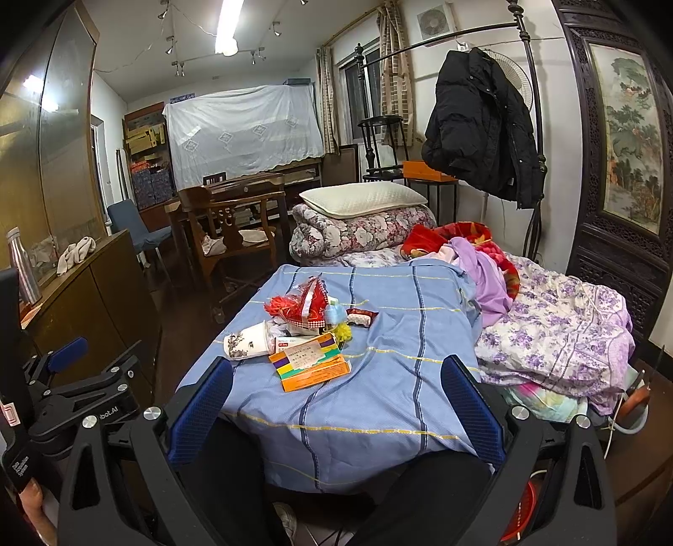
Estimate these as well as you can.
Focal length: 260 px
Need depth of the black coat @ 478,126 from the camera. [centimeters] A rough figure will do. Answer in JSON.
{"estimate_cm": 73}
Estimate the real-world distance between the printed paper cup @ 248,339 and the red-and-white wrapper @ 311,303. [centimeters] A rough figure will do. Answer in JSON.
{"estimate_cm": 13}
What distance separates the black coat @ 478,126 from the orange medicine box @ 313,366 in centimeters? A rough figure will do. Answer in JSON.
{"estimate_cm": 99}
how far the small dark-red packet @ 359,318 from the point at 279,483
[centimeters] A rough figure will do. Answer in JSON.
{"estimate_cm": 38}
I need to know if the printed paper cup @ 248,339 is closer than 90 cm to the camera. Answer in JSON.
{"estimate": true}
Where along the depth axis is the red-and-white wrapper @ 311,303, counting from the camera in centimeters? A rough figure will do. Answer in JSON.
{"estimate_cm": 42}
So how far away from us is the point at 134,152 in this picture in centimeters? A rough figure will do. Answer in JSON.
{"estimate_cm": 213}
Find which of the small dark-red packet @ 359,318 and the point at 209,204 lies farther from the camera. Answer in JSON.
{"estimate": "point at 209,204"}
